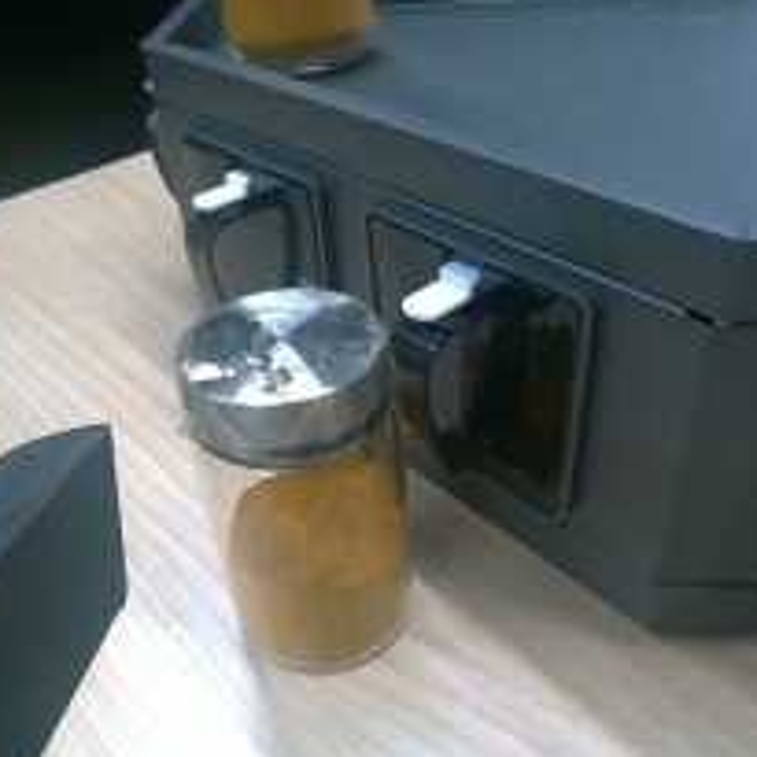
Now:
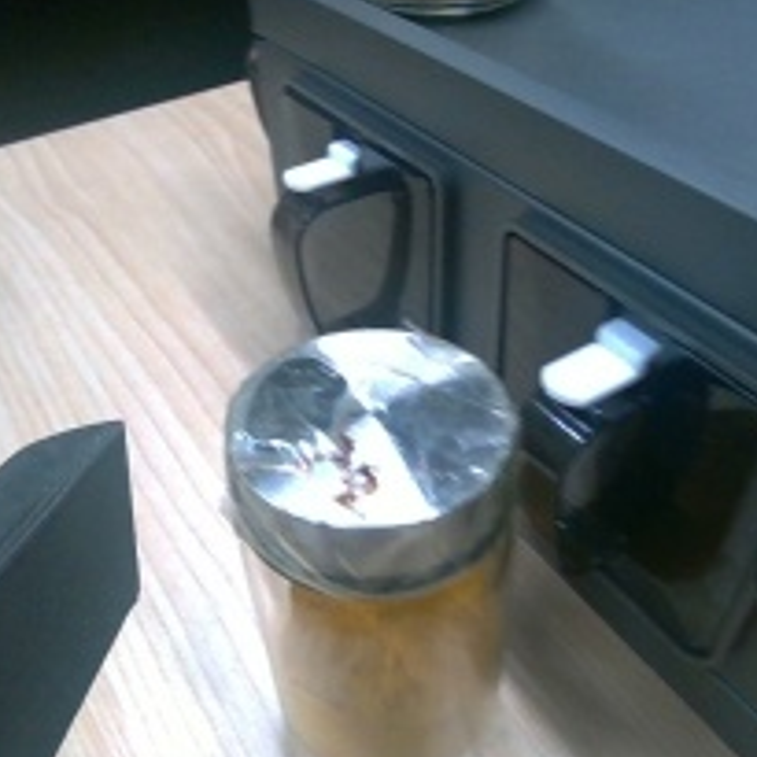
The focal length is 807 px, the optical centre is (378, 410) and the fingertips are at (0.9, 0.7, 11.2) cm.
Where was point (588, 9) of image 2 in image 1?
[419, 60]
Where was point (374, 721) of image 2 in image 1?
[323, 592]
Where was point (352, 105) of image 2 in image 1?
[240, 142]
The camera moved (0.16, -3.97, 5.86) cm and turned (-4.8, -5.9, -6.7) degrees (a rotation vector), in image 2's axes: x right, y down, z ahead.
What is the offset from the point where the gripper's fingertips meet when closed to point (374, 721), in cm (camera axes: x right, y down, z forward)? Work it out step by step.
In image 1: (323, 592)
Lens distortion: small
Without the rotation = (323, 592) rotated by (4.8, 5.9, 6.7) degrees = (390, 519)
Parallax in y = 519 - 721 = -202 px
Pixels from centre = 519 - 410 = 109 px
Depth = (focal length * move down - pixels from centre * move ahead) / parallax = (807 * (-3.97) - 109 * 5.86) / (-202) = (-3203.79 - 638.74) / (-202) = -3842.53 / (-202) = 19.0 cm
Right of the camera = (x - centre x) * depth / focal length = (374 - 378) * 19.0 / 807 = -0.1 cm
Down from the camera = (y - centre y) * depth / focal length = (721 - 410) * 19.0 / 807 = 7.3 cm
Offset = (right, down, depth) - fingertips = (-0.1, 7.3, 19.0) - (0.9, 0.7, 11.2) = (-1.0, 6.6, 7.8) cm
Between the fingers? no
